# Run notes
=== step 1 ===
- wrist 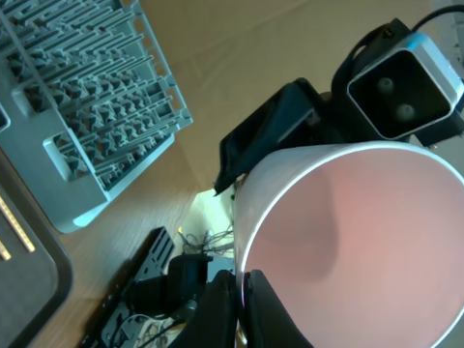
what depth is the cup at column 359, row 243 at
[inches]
about 5.5 inches

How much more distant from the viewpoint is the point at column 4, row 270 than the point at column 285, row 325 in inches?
about 12.1 inches

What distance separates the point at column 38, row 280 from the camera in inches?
about 16.0 inches

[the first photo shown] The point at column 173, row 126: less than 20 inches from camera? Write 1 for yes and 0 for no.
0

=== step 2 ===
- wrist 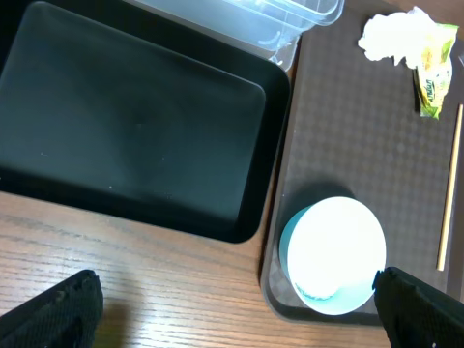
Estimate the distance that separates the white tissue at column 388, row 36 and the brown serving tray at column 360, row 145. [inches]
about 5.6 inches

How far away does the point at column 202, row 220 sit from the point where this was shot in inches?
about 12.8 inches

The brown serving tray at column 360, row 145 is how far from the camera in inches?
about 15.5 inches

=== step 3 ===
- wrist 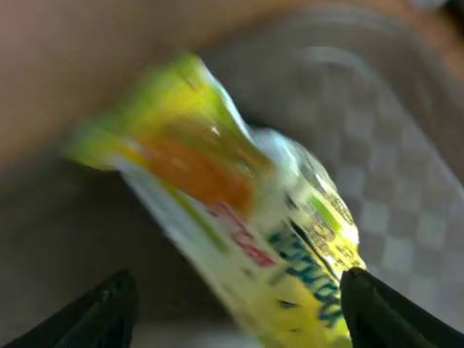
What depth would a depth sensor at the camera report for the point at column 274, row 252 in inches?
about 4.0 inches

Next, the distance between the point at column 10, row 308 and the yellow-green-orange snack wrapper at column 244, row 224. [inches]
about 3.7 inches

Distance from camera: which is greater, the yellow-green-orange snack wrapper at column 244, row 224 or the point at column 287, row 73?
the point at column 287, row 73

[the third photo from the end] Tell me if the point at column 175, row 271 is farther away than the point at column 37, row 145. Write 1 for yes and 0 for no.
1

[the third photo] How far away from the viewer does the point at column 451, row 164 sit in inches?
about 5.0 inches

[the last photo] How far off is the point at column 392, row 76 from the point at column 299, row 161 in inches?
about 2.5 inches

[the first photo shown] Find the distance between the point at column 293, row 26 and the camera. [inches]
about 32.9 inches

